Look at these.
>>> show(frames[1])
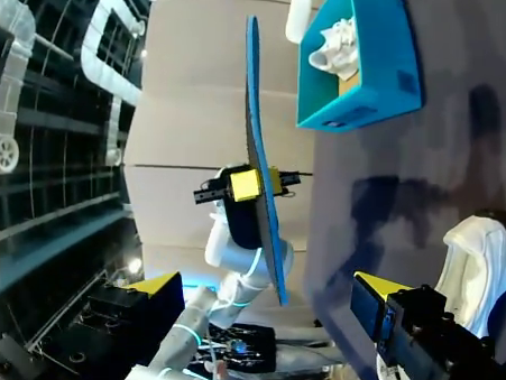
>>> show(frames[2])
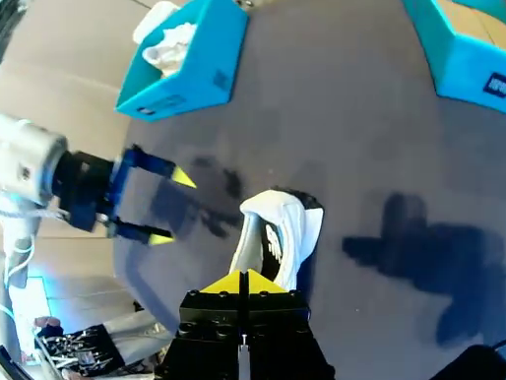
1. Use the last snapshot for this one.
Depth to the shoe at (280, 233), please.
It's 0.24 m away.
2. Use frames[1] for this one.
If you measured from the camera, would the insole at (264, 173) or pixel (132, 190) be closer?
The insole at (264, 173) is nearer the lens.
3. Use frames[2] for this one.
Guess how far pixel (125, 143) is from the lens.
The camera is 0.73 m from pixel (125, 143).
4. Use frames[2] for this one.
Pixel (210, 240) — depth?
Maybe 0.41 m.
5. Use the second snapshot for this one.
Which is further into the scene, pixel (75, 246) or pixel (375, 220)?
Pixel (75, 246) is more distant.
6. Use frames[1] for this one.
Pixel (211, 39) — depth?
Somewhere near 1.55 m.
